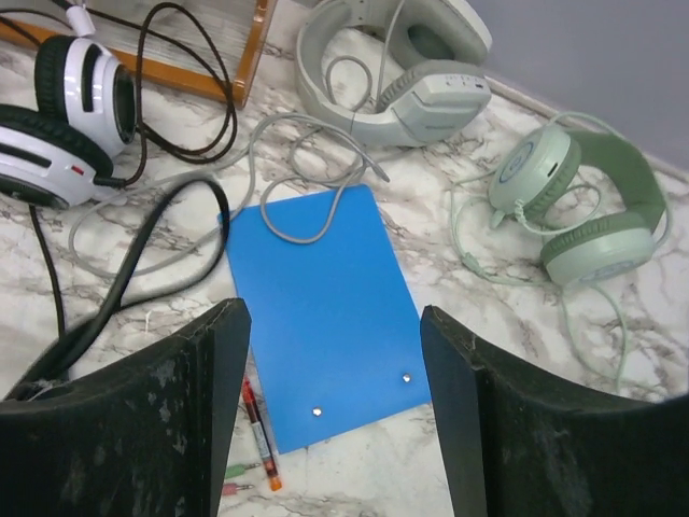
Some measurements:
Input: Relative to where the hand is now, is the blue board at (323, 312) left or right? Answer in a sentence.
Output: In the photo, the blue board at (323, 312) is found to the left of the gripper.
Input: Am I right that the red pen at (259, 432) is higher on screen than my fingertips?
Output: No.
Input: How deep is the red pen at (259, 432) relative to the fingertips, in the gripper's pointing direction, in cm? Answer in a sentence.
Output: Looking down the gripper's axis, the fingertips are behind the red pen at (259, 432) by 4.1 centimetres.
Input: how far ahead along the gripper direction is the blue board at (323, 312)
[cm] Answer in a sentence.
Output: The forward distance from the fingertips along the approach axis to the blue board at (323, 312) is 13.8 centimetres.
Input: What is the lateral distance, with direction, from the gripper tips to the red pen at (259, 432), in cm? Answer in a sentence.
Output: Lining my fingers up with the red pen at (259, 432) takes a sideways move of 7.0 centimetres to the left.
